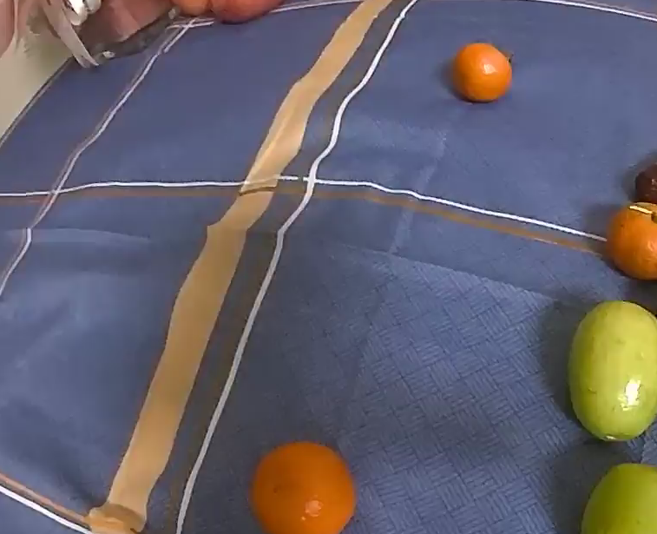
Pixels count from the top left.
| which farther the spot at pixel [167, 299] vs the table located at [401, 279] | the spot at pixel [167, 299] |
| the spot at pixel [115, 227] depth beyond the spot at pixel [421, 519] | 152 millimetres |
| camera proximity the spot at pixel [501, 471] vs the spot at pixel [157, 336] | the spot at pixel [501, 471] |
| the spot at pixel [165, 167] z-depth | 345 millimetres |
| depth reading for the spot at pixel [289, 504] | 168 millimetres |
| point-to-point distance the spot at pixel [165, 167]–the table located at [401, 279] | 195 millimetres |
